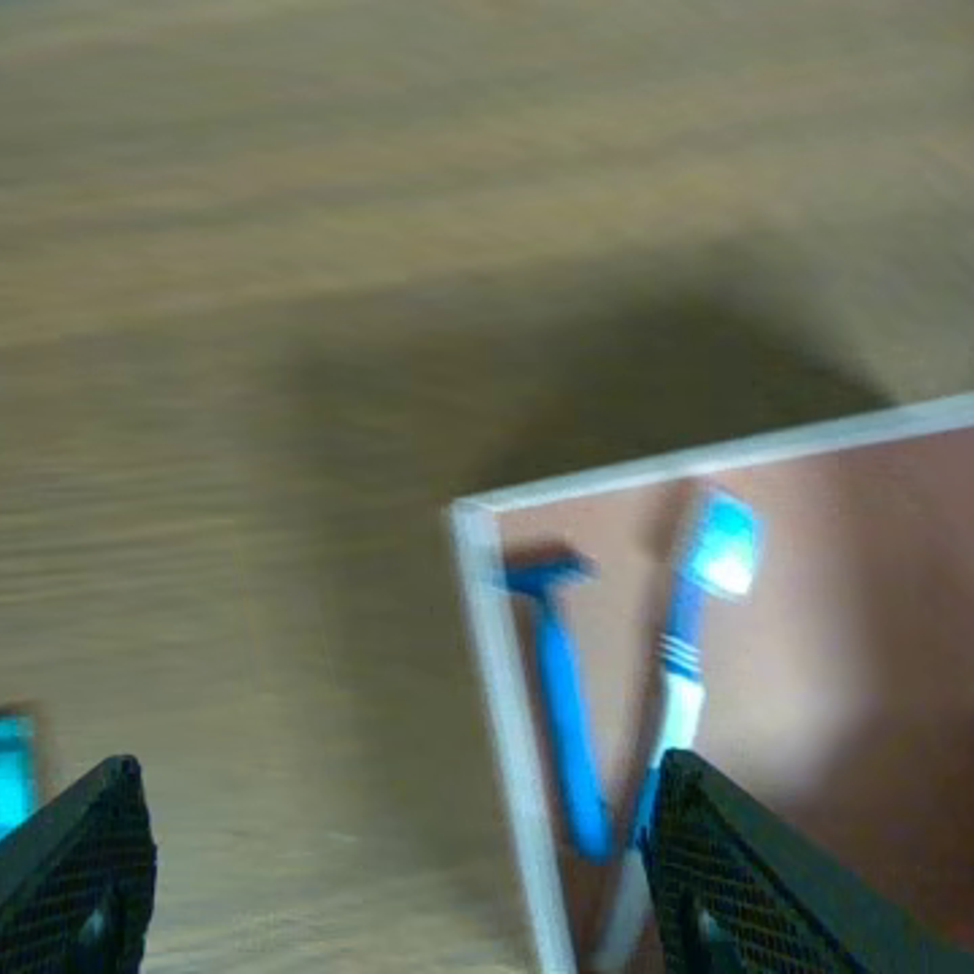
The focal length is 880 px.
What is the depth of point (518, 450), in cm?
35.1
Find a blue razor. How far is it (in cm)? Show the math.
Location: (542, 577)
Endpoints: (546, 560), (569, 837)
Apparent size = sqrt((569 - 546)^2 + (837 - 560)^2) = 278 px
True size ≈ 10.8 cm
Distance = focal length * true size / apparent size = 880 * 10.8 / 278 = 34.2 cm
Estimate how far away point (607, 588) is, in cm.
34.8
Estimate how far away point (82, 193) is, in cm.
35.8
